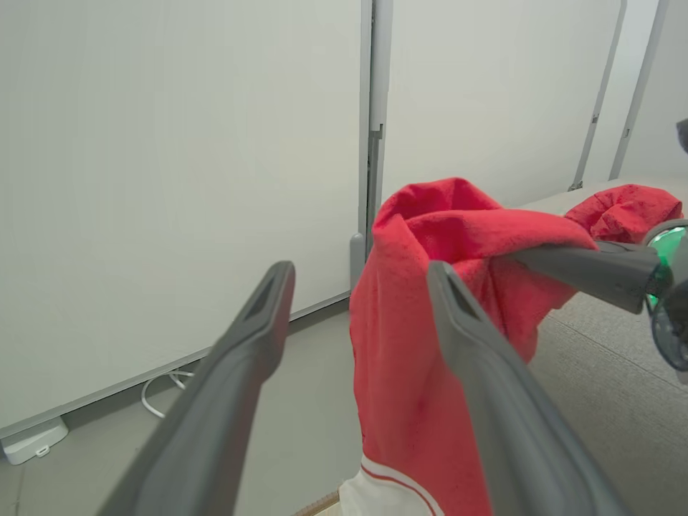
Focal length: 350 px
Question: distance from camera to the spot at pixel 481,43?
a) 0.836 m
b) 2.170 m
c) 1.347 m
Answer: a) 0.836 m

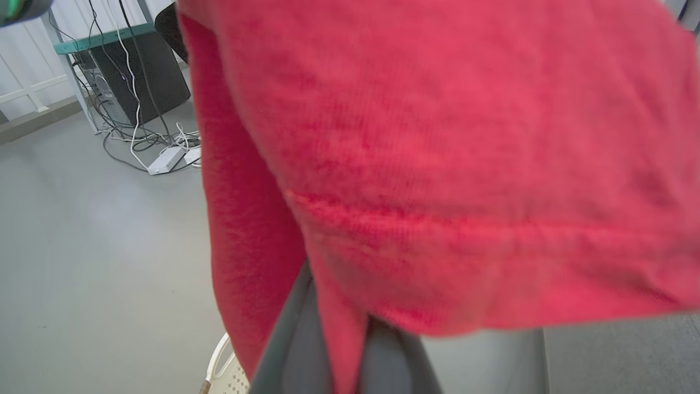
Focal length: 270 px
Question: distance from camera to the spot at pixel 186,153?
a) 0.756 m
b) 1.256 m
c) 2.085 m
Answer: b) 1.256 m

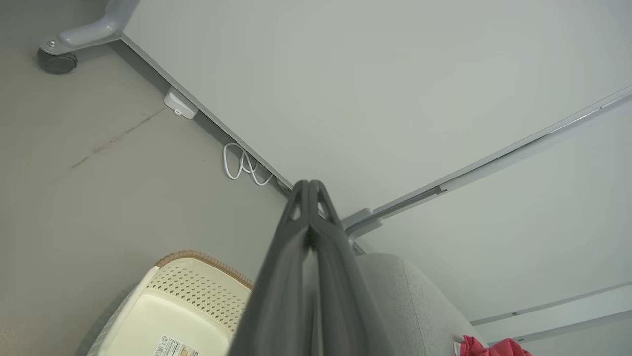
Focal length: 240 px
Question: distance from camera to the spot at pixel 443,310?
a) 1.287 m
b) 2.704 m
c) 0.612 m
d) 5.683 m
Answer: c) 0.612 m

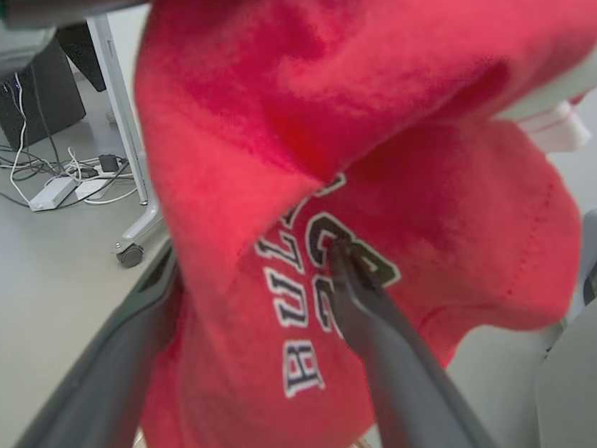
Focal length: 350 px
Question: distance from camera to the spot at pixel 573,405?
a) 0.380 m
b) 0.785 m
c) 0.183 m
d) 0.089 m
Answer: a) 0.380 m

